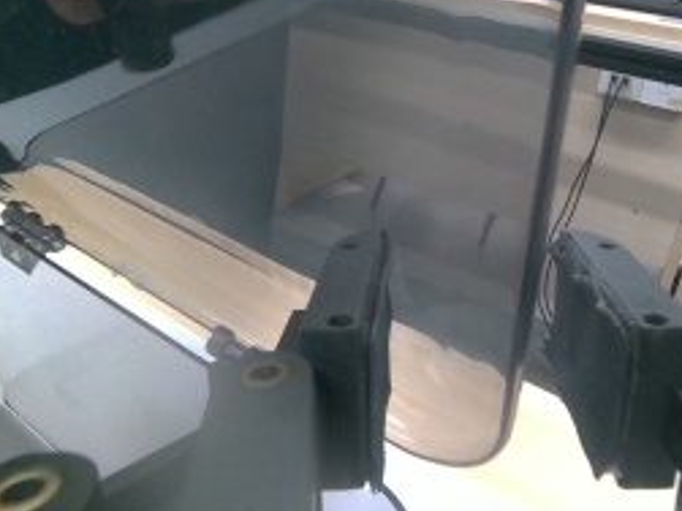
Q: Looking at this photo, what's the depth of the spot at pixel (x=577, y=112)?
A: Roughly 1.168m
Q: How far are the spot at pixel (x=23, y=390) and the spot at pixel (x=289, y=373) from each other?
A: Roughly 0.221m
Q: Please tell me the depth of the spot at pixel (x=677, y=452) as seen from the camera.
A: Roughly 0.067m
Q: Is the spot at pixel (x=289, y=373) less than 0.1m out from the lens?
A: Yes
Q: How far is the spot at pixel (x=430, y=496) to the spot at pixel (x=677, y=452)?
A: Roughly 0.207m
Q: How far back from the lens is the spot at pixel (x=88, y=289)?
A: Roughly 0.184m
